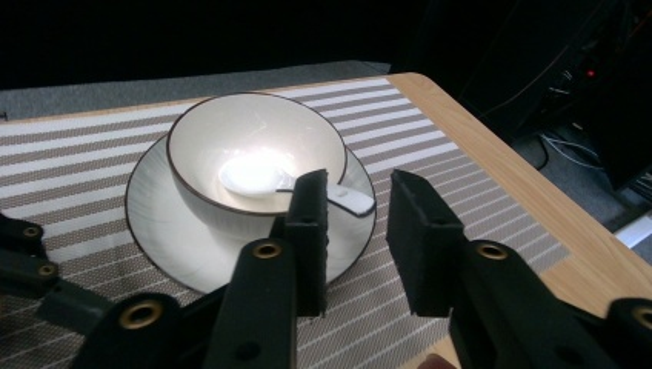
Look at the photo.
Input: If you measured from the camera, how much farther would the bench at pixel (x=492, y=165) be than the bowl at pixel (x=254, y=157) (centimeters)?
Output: 12.2
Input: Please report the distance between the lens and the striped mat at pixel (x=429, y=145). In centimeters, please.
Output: 38.0
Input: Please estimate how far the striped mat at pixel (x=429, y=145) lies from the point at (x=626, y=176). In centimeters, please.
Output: 136.7
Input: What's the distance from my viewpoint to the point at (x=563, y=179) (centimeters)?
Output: 148.5
